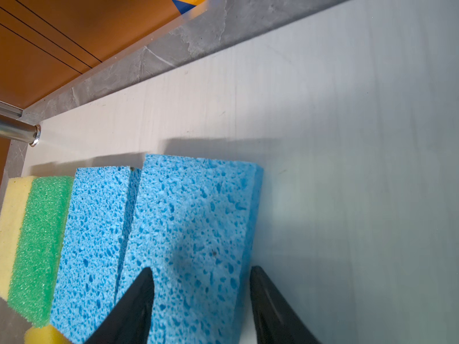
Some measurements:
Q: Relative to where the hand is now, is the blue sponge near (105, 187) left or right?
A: Left
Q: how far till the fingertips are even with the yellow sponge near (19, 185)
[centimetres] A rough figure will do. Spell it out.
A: Thirteen centimetres
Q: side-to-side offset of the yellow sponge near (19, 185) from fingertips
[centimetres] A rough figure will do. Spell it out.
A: Twenty-one centimetres left
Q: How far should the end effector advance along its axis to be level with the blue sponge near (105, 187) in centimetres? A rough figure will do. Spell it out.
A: Seven centimetres
